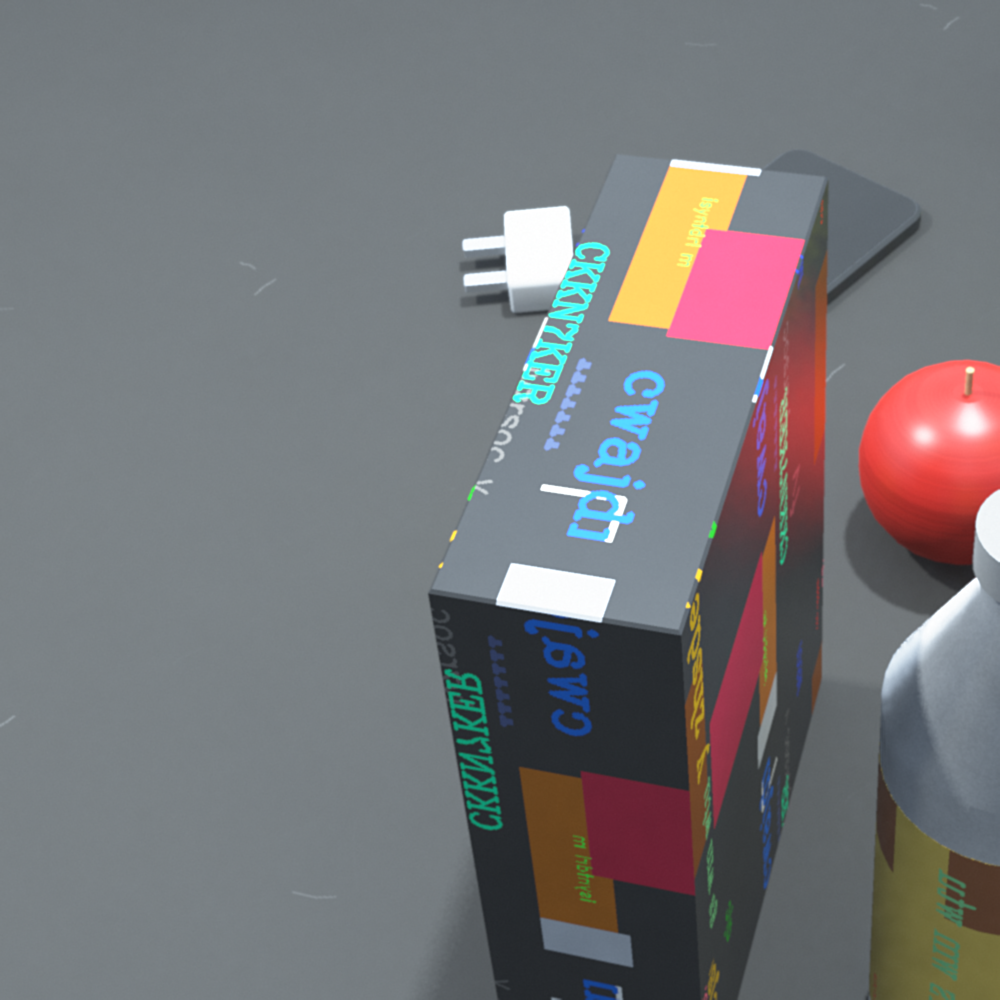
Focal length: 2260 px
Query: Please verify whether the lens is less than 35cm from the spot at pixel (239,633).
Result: No
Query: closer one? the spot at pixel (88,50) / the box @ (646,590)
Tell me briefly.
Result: The box @ (646,590) is closest.
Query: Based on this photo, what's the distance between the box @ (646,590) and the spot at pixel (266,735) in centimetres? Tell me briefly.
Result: Around 28.1cm.
